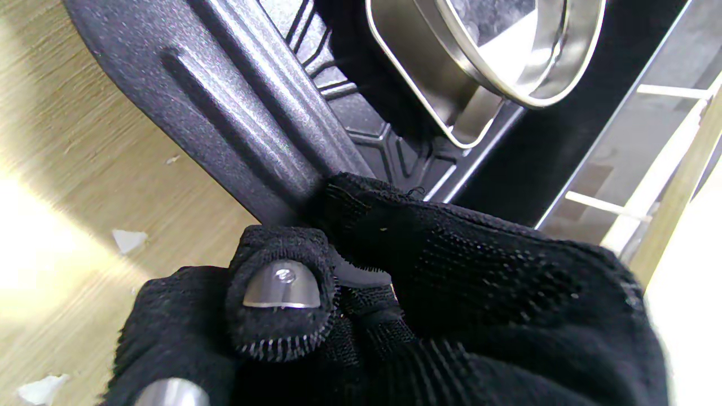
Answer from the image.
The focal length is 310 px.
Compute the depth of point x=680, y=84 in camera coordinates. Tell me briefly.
Maybe 54.7 cm.
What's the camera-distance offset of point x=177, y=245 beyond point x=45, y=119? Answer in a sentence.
Point x=177, y=245 sits 4.7 cm further back.
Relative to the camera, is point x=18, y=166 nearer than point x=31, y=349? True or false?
True.
